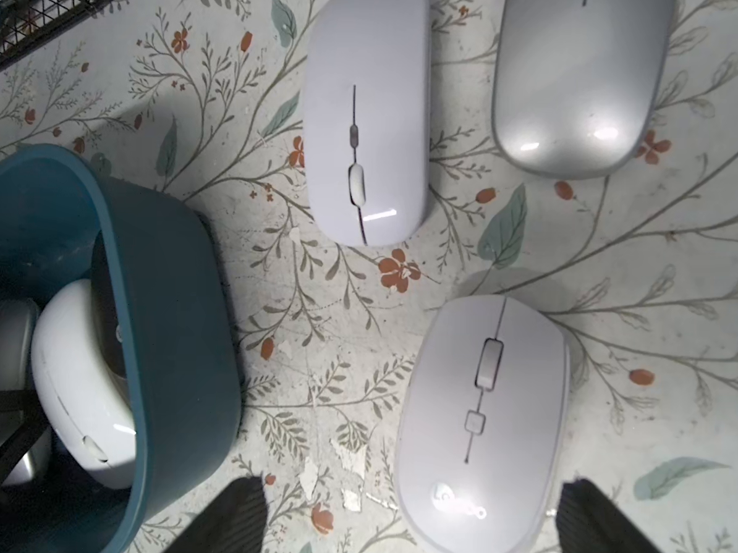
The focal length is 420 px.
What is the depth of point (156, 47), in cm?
24.9
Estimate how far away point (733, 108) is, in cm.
14.9
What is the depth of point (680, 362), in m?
0.153
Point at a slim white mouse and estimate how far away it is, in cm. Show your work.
Pixel: (489, 385)
Edge pixels: (401, 419), (558, 446)
Size in pixels = √((558 - 401)² + (446 - 419)²) = 159 px
Physical size ≈ 5.7 cm
Distance = focal length · physical size / size in pixels = 420 · 5.7 / 159 = 15.1 cm
